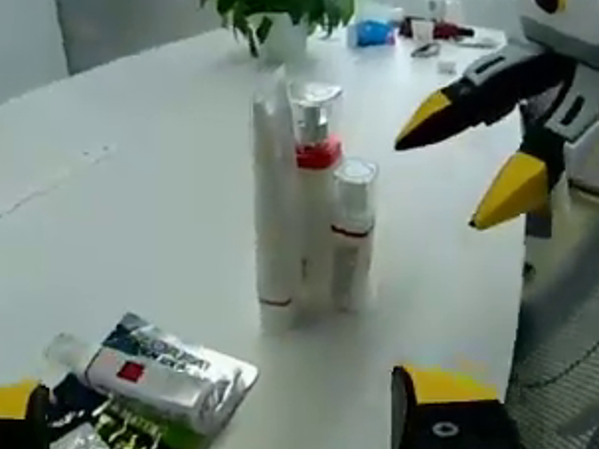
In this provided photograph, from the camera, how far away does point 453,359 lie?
296mm

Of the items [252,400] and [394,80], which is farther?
[394,80]

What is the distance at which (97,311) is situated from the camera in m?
0.327

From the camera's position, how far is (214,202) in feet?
1.556

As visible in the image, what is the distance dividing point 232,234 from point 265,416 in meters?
0.209

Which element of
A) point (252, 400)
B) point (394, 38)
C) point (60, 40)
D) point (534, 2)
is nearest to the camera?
point (534, 2)

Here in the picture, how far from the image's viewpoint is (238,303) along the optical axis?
34.6cm

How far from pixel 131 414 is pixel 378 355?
18.0cm

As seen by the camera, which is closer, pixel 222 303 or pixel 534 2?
pixel 534 2

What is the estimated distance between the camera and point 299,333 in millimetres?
321

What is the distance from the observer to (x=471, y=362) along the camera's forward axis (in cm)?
29.1

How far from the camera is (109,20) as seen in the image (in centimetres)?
297.6

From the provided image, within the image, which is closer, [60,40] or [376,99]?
[376,99]

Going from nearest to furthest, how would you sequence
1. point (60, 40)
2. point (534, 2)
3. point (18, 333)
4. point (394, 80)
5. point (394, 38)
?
point (534, 2), point (18, 333), point (394, 80), point (394, 38), point (60, 40)

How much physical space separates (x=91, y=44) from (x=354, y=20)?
3.004 meters

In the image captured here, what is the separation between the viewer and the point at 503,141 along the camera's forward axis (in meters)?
0.616

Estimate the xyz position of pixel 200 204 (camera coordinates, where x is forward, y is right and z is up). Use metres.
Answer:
(0.471, -0.113, 0.022)

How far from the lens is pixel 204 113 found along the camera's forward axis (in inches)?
28.42

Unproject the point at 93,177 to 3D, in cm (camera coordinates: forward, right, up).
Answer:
(52.9, -28.3, 6.3)

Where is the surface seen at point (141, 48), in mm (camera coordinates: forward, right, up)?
(3013, -1250, 1429)

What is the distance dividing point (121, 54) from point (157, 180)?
3224 millimetres

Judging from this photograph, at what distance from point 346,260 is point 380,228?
0.143 metres

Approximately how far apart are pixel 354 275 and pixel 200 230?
0.624 ft
